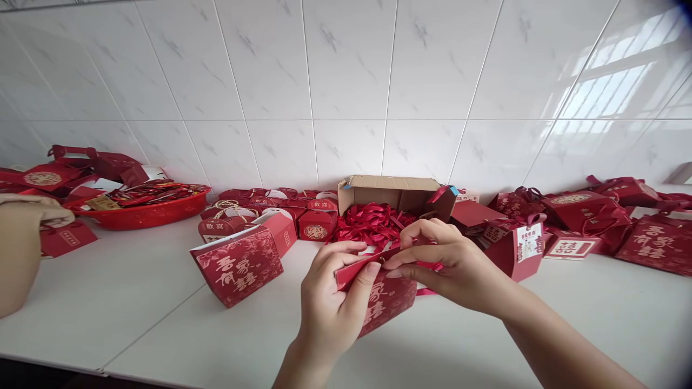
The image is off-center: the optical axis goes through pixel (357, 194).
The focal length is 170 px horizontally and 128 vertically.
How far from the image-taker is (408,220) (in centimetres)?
59.2

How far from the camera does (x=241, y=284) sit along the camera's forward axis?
0.309m

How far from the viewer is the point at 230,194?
0.689 m

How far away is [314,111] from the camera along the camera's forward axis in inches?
22.71

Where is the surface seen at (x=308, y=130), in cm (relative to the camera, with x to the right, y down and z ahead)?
(-17.5, -30.4, 61.2)

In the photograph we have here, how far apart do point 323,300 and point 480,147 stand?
0.711 meters

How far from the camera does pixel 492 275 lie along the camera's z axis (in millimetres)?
137

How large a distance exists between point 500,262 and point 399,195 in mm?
406

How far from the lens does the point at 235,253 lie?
0.292m

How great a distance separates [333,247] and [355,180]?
0.411 metres

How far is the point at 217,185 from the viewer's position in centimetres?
79.0

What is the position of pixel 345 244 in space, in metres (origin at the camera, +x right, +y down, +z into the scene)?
(-0.014, 0.073, 0.192)

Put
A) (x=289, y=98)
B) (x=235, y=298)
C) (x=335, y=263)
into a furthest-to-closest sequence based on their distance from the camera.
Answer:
(x=289, y=98), (x=235, y=298), (x=335, y=263)

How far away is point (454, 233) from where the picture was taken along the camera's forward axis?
0.557 feet

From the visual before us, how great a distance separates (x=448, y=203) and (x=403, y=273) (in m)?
0.469

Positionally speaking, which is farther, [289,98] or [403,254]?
[289,98]

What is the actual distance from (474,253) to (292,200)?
1.791ft

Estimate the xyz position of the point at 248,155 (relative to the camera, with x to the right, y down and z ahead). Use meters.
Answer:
(-0.440, -0.212, 0.696)

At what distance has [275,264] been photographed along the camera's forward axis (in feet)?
1.193

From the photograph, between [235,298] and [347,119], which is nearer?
[235,298]

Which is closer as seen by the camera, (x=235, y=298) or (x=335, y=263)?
(x=335, y=263)

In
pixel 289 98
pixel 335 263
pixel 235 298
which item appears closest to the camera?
pixel 335 263

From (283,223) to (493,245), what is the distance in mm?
492
